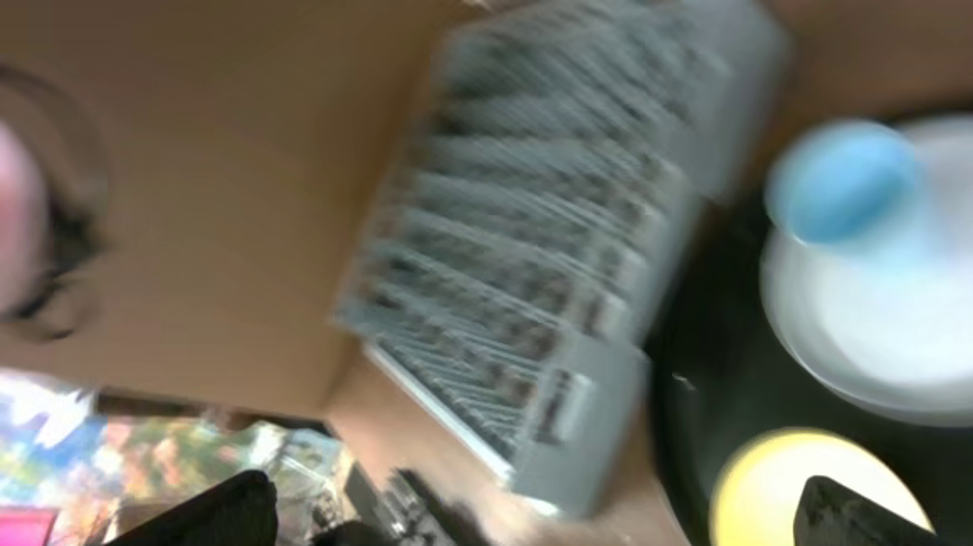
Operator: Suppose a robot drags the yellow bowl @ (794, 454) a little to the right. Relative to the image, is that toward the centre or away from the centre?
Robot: away from the centre
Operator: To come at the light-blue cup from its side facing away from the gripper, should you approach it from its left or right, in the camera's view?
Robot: right
